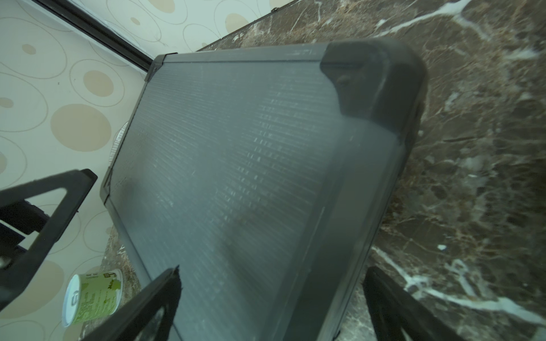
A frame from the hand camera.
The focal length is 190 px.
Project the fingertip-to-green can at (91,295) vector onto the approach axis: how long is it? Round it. The green can at (91,295) is 6 in ahead.
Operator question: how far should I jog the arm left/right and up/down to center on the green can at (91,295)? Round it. 12 in to the left and 10 in down.
